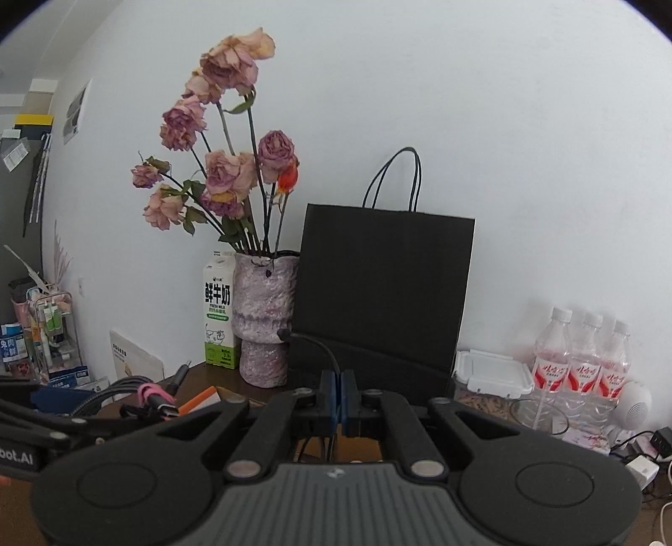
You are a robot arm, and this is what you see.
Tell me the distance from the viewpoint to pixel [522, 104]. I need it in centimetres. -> 36.9 centimetres
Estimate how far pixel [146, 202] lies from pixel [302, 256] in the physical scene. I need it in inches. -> 27.0 inches
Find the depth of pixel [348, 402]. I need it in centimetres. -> 10.0 centimetres
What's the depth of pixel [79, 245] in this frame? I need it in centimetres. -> 113.2 centimetres
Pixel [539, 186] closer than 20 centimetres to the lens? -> Nope
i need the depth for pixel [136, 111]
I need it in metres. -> 0.791 metres
